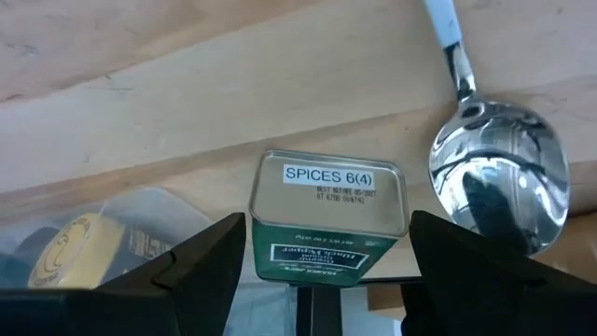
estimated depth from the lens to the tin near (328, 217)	4 in
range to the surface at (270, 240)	5 in
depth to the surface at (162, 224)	7 in
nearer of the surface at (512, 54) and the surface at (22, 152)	The surface at (512, 54)
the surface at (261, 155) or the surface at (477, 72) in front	The surface at (477, 72)
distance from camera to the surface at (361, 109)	4 in
